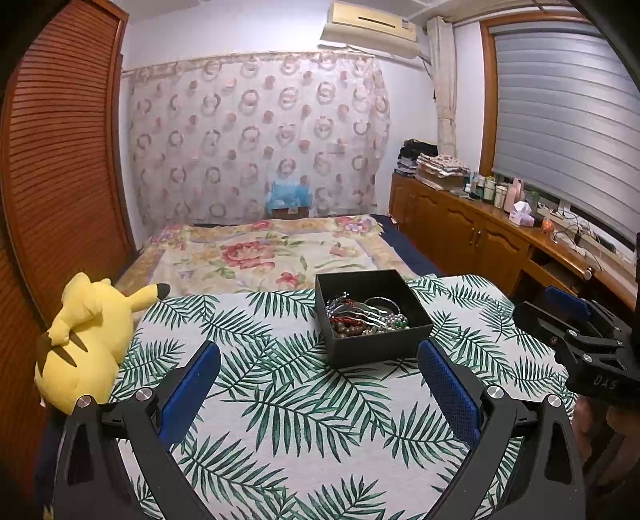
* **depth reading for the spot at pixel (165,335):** 0.31 metres.
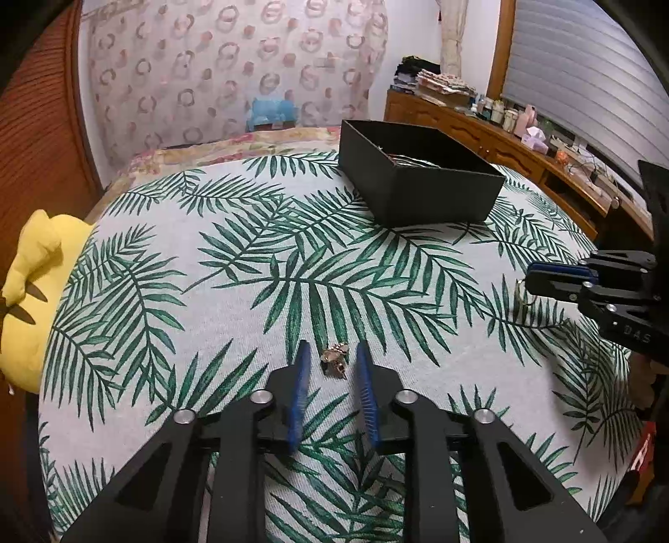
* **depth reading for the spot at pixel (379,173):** 0.19 metres.
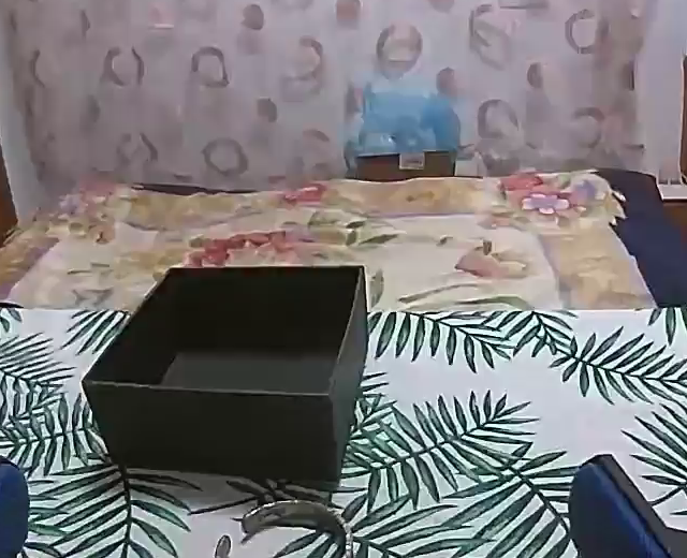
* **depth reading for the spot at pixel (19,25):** 2.11 metres.
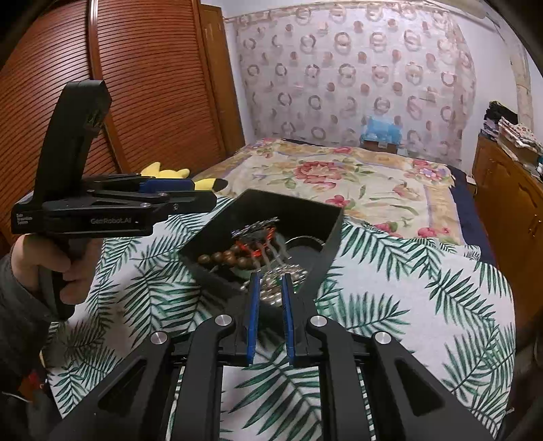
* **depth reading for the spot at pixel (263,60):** 1.61 metres.
